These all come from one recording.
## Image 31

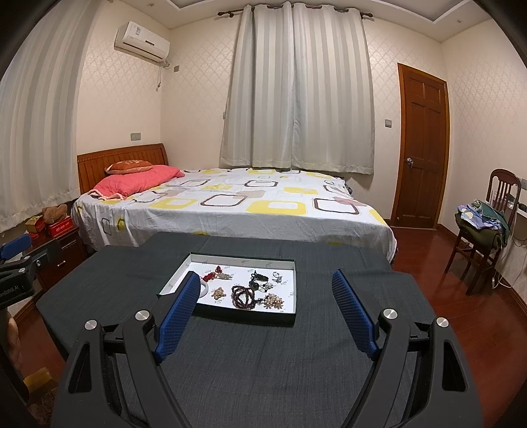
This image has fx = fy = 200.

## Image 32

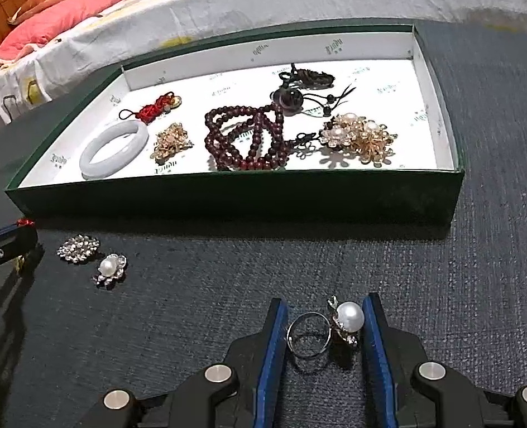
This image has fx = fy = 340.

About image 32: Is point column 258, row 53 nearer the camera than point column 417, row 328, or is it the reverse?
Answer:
Point column 417, row 328.
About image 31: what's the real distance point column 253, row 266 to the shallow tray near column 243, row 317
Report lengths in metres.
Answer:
Roughly 0.20m.
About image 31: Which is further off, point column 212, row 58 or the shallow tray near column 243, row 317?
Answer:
Point column 212, row 58.
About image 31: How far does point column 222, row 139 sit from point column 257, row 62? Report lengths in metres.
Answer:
Roughly 0.99m.
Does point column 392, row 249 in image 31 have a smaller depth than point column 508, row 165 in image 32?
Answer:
No.
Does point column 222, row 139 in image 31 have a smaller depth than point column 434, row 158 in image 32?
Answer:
No.
